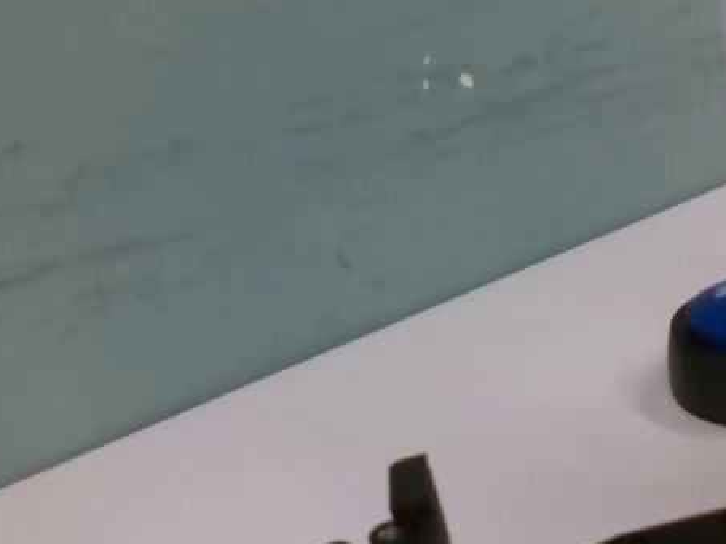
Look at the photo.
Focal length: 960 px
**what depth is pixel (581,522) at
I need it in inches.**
13.0 in

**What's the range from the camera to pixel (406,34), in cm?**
54.7 cm

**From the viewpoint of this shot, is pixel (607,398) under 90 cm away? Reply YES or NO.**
YES

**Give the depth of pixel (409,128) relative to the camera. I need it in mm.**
557 mm

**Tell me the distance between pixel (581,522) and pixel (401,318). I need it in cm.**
25.9 cm

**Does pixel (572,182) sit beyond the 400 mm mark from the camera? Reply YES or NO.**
YES

